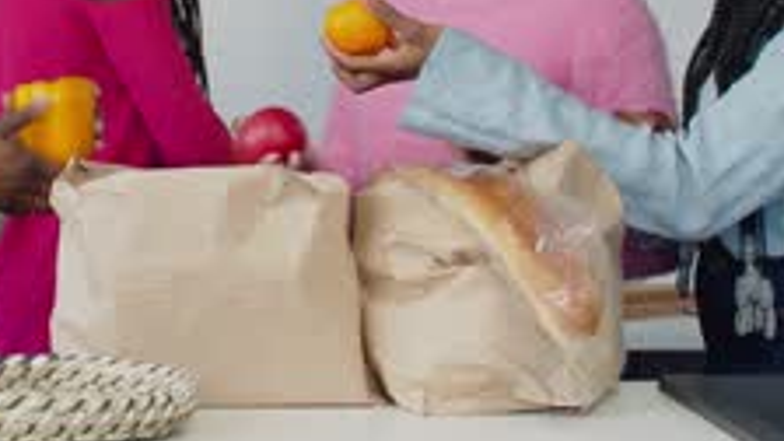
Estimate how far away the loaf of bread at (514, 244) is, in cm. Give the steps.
Opposite edges: (444, 171), (593, 336)
Real span ~ 16.0 cm
Span in the image = sqrt((593 - 444)**2 + (336 - 171)**2) = 222 px
Focal length ~ 2390 px
Depth = focal length * real span / span in the image = 2390 * 16.0 / 222 = 172.3 cm
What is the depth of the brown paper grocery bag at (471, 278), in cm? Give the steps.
Opposite edges: (358, 278), (622, 278)
Real span ~ 19.2 cm
Span in the image = 622 - 358 = 264 px
Depth = focal length * real span / span in the image = 2390 * 19.2 / 264 = 173.8 cm
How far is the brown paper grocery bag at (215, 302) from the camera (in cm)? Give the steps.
Opposite edges: (56, 289), (361, 289)
Real span ~ 22.4 cm
Span in the image = 361 - 56 = 305 px
Depth = focal length * real span / span in the image = 2390 * 22.4 / 305 = 175.5 cm
